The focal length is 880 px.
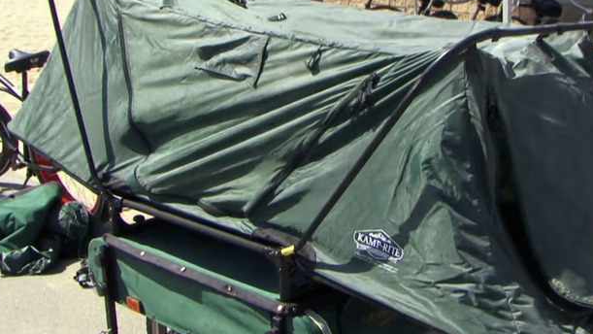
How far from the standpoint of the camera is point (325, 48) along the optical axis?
106 inches

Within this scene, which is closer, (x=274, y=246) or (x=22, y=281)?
(x=274, y=246)

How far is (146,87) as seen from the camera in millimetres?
3240

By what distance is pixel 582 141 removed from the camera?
2.47 meters

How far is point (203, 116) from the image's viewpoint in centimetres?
302

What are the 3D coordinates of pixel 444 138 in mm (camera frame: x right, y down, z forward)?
(400, -77, 2355)

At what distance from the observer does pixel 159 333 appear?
355 cm

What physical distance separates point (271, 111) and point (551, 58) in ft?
2.91

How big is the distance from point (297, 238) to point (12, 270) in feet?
8.49

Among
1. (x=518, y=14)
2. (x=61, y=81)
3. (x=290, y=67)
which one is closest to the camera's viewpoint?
(x=290, y=67)

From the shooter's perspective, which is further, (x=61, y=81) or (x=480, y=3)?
(x=480, y=3)

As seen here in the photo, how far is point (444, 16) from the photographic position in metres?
6.45

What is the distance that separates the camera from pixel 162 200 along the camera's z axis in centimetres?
316

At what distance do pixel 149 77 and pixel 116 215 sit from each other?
542mm

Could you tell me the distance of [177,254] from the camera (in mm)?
3271

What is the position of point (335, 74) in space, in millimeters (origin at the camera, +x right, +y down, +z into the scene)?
(117, -279, 2646)

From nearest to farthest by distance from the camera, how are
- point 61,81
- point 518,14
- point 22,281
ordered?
1. point 61,81
2. point 22,281
3. point 518,14

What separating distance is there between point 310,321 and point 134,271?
871 mm

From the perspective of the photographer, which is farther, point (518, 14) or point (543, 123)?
point (518, 14)

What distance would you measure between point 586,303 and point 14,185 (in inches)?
183

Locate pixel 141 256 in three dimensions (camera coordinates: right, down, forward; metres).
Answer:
(-0.55, 0.32, 3.21)

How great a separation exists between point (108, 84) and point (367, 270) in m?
1.39

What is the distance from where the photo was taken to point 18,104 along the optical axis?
784 cm
